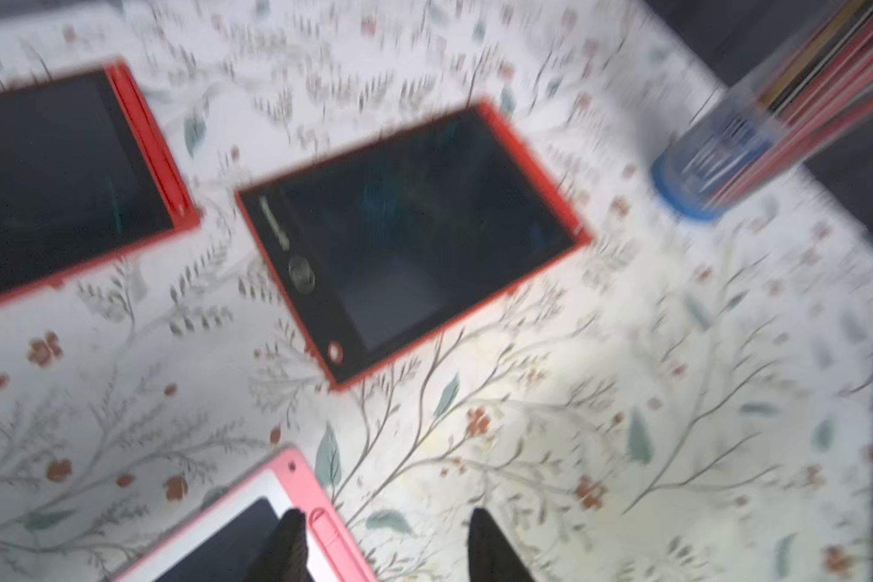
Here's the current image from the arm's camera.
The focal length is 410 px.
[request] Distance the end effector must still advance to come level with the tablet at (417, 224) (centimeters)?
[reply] 21.4cm along the approach axis.
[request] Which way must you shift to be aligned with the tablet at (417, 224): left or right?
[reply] That's right.
